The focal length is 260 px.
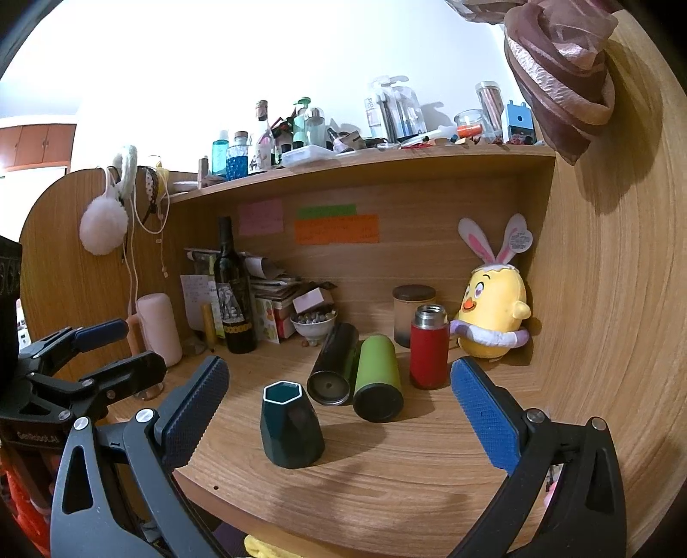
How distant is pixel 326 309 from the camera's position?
0.607 metres

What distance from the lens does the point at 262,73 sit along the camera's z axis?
57.6 cm

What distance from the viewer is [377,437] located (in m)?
0.293

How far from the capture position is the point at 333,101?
547 mm

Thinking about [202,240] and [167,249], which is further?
[202,240]

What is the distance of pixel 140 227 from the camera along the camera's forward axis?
0.456m

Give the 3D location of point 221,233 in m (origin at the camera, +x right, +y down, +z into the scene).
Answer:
(-0.243, -0.109, 0.509)

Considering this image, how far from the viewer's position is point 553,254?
300 millimetres

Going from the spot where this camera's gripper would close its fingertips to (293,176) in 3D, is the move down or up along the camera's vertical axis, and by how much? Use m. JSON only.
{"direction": "up", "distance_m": 0.209}

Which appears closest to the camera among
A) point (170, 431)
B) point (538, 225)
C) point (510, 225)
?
point (170, 431)

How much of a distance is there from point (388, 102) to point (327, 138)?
6.21 inches

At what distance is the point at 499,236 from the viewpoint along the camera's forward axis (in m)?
0.490

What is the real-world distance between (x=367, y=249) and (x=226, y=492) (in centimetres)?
53.6

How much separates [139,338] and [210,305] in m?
0.199

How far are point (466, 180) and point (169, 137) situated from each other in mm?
1008

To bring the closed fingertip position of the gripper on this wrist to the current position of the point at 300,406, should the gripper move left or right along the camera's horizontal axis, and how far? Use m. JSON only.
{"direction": "left", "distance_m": 0.040}

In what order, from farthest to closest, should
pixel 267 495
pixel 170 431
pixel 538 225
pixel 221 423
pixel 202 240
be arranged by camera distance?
pixel 202 240 → pixel 538 225 → pixel 221 423 → pixel 267 495 → pixel 170 431

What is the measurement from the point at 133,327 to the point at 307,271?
0.437 meters

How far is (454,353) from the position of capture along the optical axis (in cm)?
48.1

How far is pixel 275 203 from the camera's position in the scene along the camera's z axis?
0.647 metres

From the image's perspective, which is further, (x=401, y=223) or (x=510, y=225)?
(x=401, y=223)

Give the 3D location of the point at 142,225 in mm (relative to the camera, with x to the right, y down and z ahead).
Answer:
(-441, -134, 468)

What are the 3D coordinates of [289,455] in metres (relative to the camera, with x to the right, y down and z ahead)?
(-0.053, 0.186, 0.243)

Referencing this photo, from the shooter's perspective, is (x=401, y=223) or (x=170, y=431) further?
(x=401, y=223)

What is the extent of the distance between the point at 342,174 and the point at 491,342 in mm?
370

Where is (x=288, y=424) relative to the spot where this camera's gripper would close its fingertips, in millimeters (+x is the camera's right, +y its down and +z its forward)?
(-52, 107, 113)

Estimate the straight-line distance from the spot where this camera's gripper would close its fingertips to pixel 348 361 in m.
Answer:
0.294
